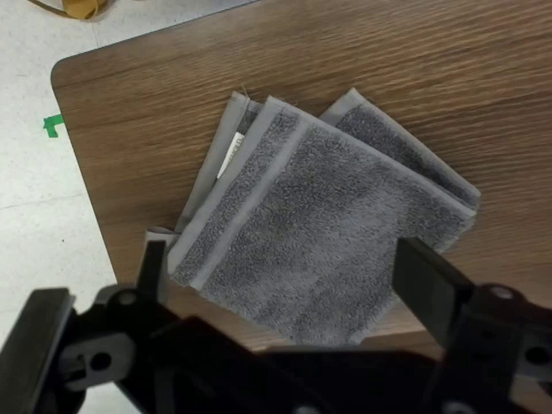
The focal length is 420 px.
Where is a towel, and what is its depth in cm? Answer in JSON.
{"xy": [282, 252], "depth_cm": 34.2}
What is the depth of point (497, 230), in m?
0.326
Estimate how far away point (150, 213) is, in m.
0.366
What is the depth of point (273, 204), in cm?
33.1
